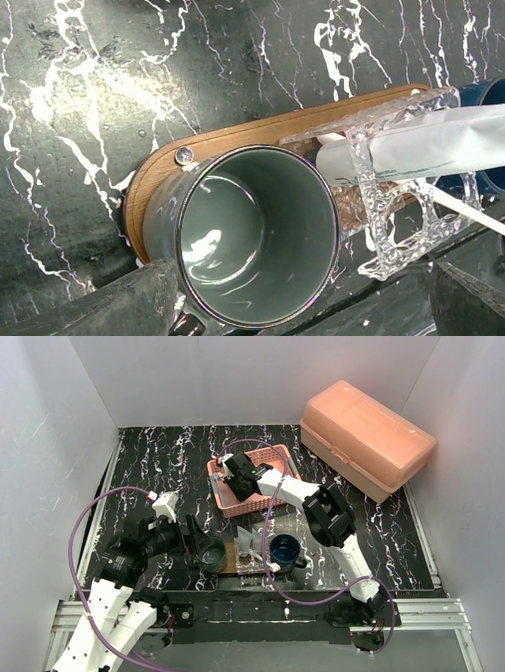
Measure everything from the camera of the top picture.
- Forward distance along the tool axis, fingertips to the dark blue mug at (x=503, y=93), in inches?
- Approximately 8.2in.
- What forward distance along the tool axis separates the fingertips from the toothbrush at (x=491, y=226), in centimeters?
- Approximately 10.2cm.
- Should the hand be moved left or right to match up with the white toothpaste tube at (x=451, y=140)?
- Right.
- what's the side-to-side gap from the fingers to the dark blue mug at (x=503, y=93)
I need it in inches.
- Right 6.1in.
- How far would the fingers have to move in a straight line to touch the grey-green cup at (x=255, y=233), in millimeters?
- Approximately 148mm.
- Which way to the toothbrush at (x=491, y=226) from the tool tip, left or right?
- Right.
